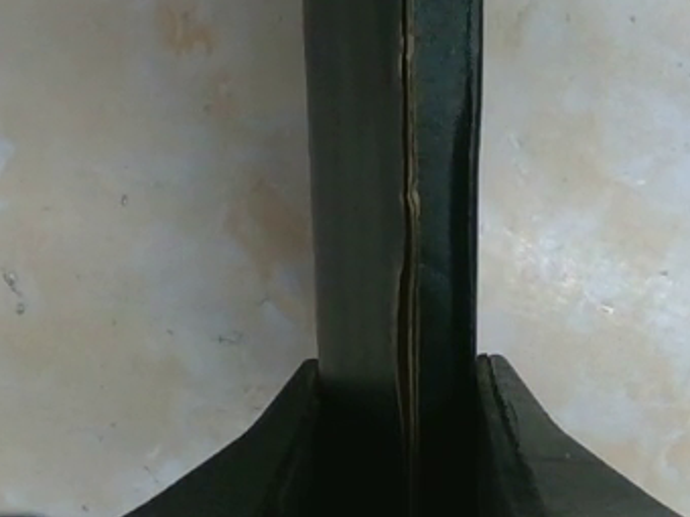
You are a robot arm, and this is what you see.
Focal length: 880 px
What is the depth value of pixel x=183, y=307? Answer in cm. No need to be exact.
21 cm

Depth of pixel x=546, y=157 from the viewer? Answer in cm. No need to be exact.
20 cm

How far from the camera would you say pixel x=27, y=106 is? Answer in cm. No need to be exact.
20 cm

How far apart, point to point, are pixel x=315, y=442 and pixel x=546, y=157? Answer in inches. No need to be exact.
4 in

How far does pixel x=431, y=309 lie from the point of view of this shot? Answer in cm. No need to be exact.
12 cm

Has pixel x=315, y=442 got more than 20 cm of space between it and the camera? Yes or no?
no

